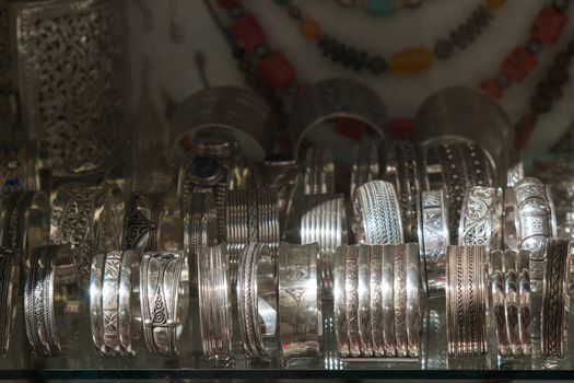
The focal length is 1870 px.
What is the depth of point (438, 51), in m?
1.269
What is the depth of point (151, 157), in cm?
125.7
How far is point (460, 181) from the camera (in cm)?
114.8
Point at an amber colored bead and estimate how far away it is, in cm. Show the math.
Pixel: (411, 60)
Endpoints: (390, 66), (432, 56)
Apparent span = √((432 - 390)² + (66 - 56)²) = 43 px
Real span ≈ 2.9 cm
Distance from the camera = focal length × real span / apparent span = 1870 × 2.9 / 43 = 126.1 cm
